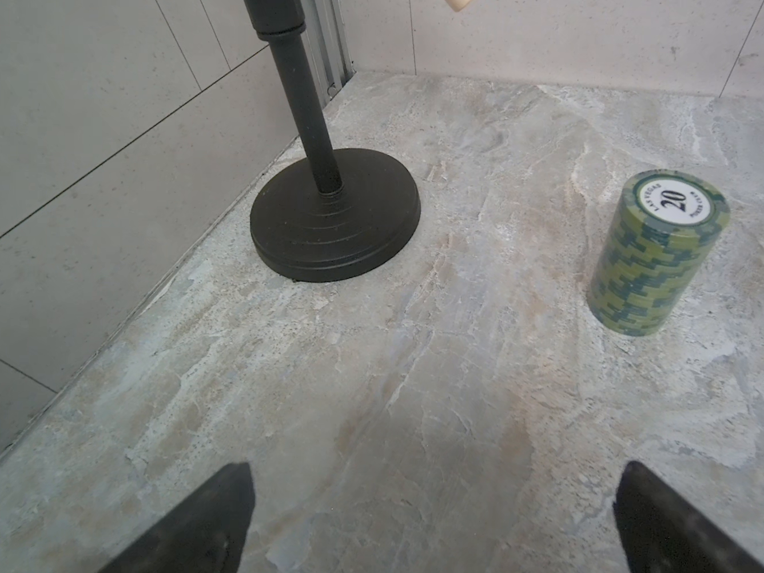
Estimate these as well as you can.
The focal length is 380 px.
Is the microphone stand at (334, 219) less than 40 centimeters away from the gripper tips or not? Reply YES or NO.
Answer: YES
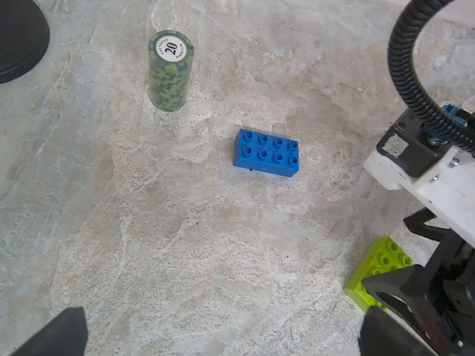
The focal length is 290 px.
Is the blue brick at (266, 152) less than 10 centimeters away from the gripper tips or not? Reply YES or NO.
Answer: NO
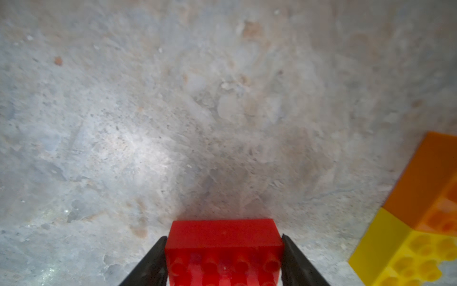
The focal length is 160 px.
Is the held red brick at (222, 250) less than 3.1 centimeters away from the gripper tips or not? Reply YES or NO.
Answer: YES
